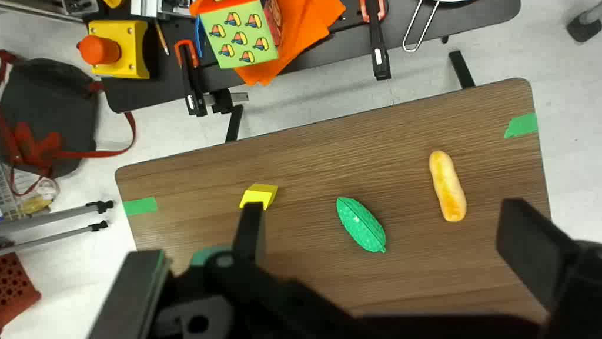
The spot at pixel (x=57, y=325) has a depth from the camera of 1.772 m.
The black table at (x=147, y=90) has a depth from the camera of 0.658 m.
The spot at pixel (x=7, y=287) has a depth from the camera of 1.644 m.
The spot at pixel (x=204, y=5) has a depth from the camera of 0.497 m.
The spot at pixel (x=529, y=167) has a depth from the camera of 0.569 m.
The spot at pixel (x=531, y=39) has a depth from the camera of 1.181 m.
